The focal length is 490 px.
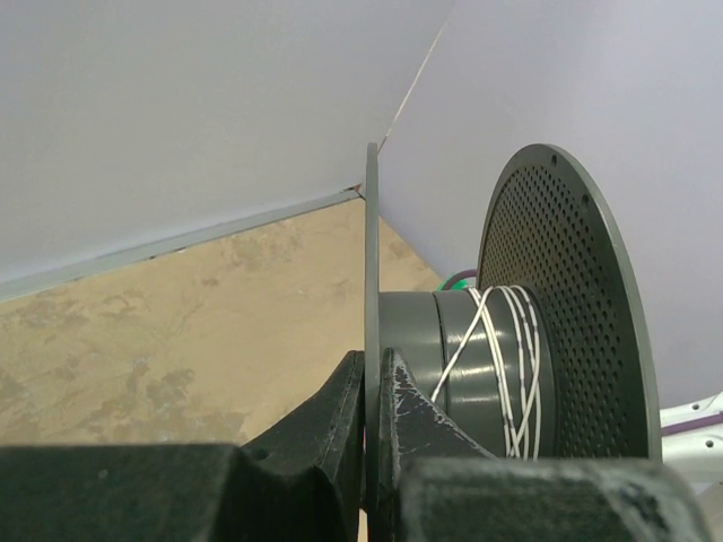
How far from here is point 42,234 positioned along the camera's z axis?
61.6 centimetres

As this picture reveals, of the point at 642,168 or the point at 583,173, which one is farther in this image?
the point at 642,168

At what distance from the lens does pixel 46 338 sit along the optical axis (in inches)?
22.99

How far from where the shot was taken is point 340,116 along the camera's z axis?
84.2 centimetres

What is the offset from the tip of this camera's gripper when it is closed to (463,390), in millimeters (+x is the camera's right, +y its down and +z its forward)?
(27, 11, 1)

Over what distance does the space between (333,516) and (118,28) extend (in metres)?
0.56

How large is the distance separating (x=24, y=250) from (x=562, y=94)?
770mm

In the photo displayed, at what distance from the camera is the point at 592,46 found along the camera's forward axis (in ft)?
2.25

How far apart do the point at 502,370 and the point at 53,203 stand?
610 mm

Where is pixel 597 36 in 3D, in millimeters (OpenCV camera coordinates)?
(344, -342, 678)

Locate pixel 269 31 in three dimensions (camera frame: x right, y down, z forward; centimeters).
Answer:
(-11.3, -29.8, 61.4)

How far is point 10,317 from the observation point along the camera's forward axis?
58.5 centimetres

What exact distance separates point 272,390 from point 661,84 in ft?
2.22

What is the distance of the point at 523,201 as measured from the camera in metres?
0.18

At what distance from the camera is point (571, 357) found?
13.9cm

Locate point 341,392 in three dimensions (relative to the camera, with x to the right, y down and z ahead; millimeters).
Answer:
(-4, 26, 104)

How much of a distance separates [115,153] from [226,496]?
65.1cm

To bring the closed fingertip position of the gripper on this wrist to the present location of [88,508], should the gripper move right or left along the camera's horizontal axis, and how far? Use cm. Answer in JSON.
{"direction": "left", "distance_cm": 2.2}

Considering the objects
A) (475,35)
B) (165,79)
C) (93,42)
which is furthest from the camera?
(475,35)

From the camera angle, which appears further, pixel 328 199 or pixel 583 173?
pixel 328 199

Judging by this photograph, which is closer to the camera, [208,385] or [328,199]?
[208,385]

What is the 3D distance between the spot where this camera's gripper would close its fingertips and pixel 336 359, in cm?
58.9

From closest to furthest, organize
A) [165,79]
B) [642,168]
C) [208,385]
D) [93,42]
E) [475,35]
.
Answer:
[93,42] < [165,79] < [208,385] < [642,168] < [475,35]

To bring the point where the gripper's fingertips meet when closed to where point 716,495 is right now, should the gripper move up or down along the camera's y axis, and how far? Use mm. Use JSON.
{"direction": "down", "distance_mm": 178}

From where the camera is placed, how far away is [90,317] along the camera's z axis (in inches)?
24.46

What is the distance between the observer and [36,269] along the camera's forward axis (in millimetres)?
641

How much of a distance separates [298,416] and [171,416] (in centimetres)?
54.9
